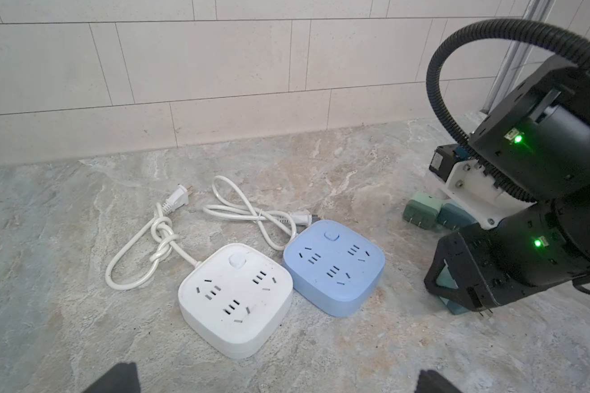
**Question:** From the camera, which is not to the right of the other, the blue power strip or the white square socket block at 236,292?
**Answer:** The white square socket block

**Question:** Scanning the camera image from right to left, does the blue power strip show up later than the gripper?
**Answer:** No

